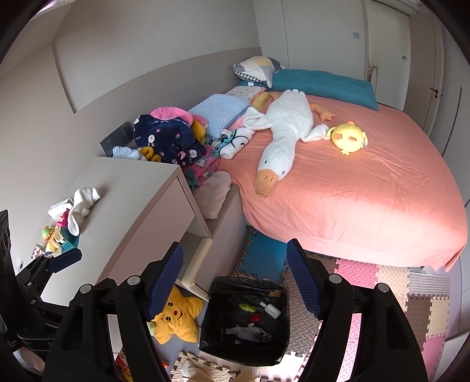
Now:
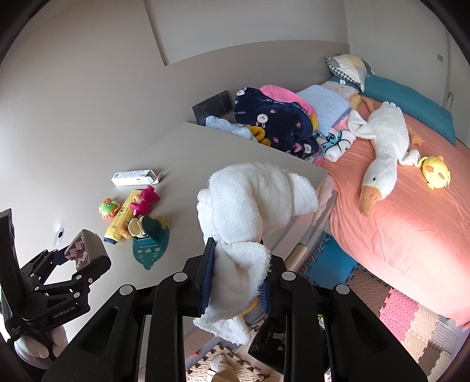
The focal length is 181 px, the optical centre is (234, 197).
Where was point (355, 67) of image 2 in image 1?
[260, 67]
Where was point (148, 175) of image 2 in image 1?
[68, 202]
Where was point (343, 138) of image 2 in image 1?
[237, 135]
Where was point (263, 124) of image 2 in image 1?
[152, 143]
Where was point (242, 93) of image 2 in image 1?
[137, 121]
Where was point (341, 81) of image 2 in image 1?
[249, 83]
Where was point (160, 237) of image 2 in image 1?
[74, 240]
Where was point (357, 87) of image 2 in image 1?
[264, 85]
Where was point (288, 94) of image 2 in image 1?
[176, 111]
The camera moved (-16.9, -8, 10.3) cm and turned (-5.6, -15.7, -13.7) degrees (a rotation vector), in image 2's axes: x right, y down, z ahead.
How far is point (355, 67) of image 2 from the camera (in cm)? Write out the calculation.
Match in image 1: (260, 67)
Lens distortion: too large to triangulate
Depth by eye ≈ 100.3 cm
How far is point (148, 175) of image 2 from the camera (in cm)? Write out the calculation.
Match in image 1: (68, 202)
Lens distortion: too large to triangulate
Depth by eye ≈ 37.3 cm
